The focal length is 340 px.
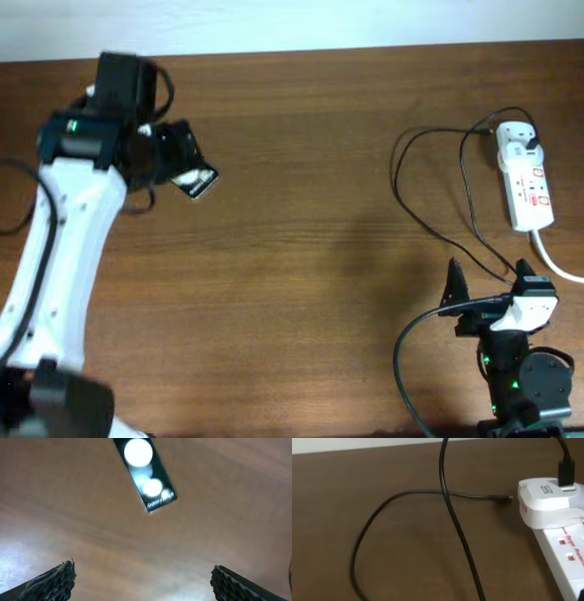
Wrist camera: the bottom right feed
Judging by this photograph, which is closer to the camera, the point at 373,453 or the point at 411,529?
the point at 411,529

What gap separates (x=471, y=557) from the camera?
0.367m

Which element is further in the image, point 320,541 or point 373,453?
point 373,453

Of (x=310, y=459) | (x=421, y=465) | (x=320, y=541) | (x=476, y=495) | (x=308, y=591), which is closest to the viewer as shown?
(x=308, y=591)

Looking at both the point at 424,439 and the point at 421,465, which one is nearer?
the point at 421,465

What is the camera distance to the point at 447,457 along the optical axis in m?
0.564

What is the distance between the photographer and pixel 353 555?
374 millimetres

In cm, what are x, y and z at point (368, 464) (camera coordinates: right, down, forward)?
(-12.0, -9.4, 56.2)

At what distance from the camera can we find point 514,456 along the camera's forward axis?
0.555 meters

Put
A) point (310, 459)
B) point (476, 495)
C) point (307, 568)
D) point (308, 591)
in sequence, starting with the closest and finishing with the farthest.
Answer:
1. point (308, 591)
2. point (307, 568)
3. point (476, 495)
4. point (310, 459)

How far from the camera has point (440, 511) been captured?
439 mm

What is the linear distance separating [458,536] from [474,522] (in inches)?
1.25

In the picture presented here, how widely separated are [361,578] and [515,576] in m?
0.152

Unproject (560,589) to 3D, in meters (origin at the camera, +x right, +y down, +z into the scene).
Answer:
(0.108, 0.061, 0.315)

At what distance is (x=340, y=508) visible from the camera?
455 millimetres

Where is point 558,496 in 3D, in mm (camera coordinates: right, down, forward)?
(123, -24, 351)

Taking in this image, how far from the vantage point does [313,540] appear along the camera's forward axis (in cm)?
40.0

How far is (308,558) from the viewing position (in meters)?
0.376

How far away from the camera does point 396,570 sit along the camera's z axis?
1.162 feet

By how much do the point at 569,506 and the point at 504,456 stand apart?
22.7 cm

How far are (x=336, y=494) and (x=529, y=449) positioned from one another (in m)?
0.329

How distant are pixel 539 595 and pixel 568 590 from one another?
1.17 inches

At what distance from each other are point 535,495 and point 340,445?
1.309 feet
